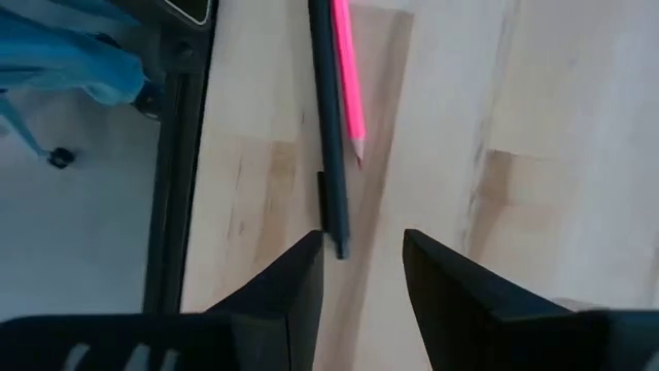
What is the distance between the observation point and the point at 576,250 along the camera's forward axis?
0.15 m

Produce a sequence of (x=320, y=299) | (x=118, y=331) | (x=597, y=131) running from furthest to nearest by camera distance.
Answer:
(x=597, y=131)
(x=320, y=299)
(x=118, y=331)

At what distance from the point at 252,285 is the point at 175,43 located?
0.451ft

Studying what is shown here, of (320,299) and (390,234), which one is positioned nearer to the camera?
(320,299)

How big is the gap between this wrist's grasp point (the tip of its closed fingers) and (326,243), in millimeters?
59

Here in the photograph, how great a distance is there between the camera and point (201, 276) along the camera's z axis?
6.80 inches

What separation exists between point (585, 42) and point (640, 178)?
66mm

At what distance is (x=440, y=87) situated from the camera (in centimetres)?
15.5

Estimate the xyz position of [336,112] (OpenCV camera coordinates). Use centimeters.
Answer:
(0.0, -3.4, 15.7)

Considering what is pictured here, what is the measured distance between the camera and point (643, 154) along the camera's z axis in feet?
0.49

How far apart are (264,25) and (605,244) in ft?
0.63

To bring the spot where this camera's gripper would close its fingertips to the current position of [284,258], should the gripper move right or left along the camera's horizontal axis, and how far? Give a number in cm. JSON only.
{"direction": "left", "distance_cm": 2.3}

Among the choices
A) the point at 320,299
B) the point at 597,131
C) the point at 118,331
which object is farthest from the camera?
the point at 597,131

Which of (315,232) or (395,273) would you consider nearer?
(315,232)

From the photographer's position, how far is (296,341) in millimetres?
65

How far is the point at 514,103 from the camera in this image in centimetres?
15.2

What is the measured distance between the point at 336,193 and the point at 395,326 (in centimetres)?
7.2

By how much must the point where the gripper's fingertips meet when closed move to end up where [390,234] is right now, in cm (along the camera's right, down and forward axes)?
(1.6, 0.5, 5.3)

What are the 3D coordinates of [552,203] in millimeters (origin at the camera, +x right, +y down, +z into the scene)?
(100, 8, 154)

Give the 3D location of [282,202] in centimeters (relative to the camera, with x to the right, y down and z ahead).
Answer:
(-2.7, 0.8, 16.6)

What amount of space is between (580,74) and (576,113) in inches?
0.69

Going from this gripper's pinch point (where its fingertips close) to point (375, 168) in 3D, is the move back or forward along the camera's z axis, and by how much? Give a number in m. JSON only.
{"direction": "forward", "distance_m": 0.051}

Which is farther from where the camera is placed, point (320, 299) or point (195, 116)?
point (195, 116)

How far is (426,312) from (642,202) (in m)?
0.14

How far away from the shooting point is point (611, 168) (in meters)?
0.15

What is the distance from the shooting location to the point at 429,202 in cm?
15.9

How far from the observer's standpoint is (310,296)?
0.254 feet
